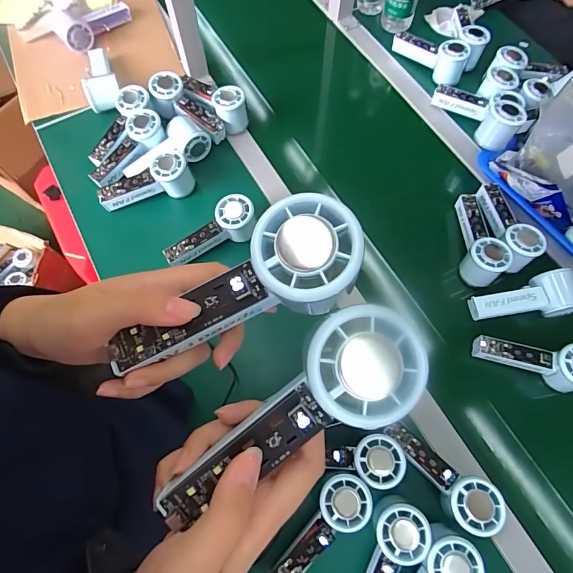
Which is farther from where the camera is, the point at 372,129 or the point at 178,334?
the point at 372,129

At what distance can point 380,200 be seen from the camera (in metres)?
1.16

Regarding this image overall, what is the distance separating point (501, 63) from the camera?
0.69 m

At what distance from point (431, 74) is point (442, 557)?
79.1cm

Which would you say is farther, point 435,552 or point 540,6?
point 540,6

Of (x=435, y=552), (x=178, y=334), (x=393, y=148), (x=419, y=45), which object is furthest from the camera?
(x=393, y=148)

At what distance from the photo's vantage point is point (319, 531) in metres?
0.42

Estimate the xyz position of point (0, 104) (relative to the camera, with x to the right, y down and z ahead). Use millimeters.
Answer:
(-845, -537, 1120)

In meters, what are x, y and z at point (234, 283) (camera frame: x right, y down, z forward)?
(-0.028, -0.001, 0.203)

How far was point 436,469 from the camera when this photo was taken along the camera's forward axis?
451 mm

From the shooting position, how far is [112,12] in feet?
2.48

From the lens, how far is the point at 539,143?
0.59 metres

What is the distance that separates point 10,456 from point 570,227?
2.456 ft

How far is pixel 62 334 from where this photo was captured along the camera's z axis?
0.20 m

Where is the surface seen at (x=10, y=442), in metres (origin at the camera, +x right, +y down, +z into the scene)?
(-0.153, 0.086, 0.210)

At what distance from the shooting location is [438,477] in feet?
1.48

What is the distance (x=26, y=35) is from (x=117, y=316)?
2.914 feet

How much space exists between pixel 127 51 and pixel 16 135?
1.960 ft

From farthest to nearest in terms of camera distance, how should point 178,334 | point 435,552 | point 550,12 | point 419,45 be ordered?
point 550,12
point 419,45
point 435,552
point 178,334

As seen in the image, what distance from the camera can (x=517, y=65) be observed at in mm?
691

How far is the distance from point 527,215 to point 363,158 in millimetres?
593

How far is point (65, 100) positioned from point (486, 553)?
973 millimetres

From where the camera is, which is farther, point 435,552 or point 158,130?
point 158,130
